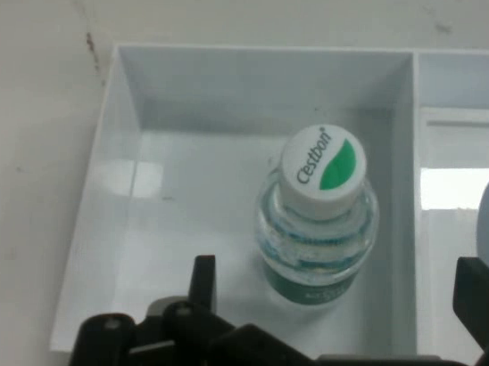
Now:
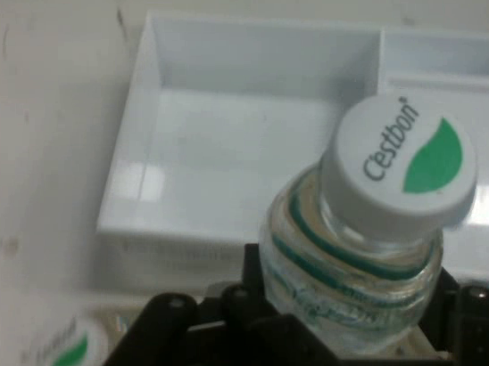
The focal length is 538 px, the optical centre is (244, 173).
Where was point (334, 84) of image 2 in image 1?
[354, 114]
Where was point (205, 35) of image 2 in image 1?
[190, 64]
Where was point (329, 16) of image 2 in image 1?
[344, 27]
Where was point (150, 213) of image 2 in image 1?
[130, 291]
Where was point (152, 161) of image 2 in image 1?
[131, 223]
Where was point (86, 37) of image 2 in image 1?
[50, 68]
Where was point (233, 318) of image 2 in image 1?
on the gripper
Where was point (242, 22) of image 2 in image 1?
[235, 48]
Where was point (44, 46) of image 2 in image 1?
[0, 81]
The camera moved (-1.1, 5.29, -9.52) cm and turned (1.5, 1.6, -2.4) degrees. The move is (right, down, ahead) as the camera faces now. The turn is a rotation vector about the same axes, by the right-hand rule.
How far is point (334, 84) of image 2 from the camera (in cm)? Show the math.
Same point in image 1: (354, 114)
Lens distortion: small
Corrected for the turn = (354, 114) rotated by (-1.5, -1.6, 2.4) degrees = (340, 133)
Parallax in y = 133 − 84 = 49 px
Pixels from centre = 133 − 173 = -40 px
Depth = (focal length × move down − pixels from centre × move ahead) ÷ parallax = (538 × 5.29 − (-40) × (-9.52)) ÷ 49 = (2846.02 − 380.8) ÷ 49 = 2465.22 ÷ 49 = 50.3 cm
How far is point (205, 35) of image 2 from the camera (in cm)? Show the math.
Same point in image 1: (190, 64)
Lens distortion: small
Corrected for the turn = (190, 64) rotated by (-1.5, -1.6, 2.4) degrees = (179, 76)
Parallax in y = 76 − 35 = 41 px
Pixels from centre = 76 − 173 = -97 px
Depth = (focal length × move down − pixels from centre × move ahead) ÷ parallax = (538 × 5.29 − (-97) × (-9.52)) ÷ 41 = (2846.02 − 923.44) ÷ 41 = 1922.58 ÷ 41 = 46.9 cm
